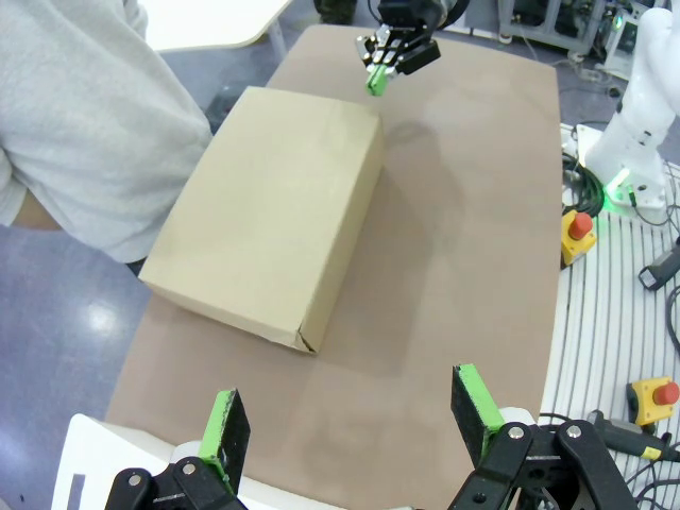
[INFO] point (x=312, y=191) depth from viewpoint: 465 millimeters
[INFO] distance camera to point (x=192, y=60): 2137 millimeters
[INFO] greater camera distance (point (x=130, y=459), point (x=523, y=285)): point (x=523, y=285)
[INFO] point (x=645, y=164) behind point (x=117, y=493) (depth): 485 millimeters
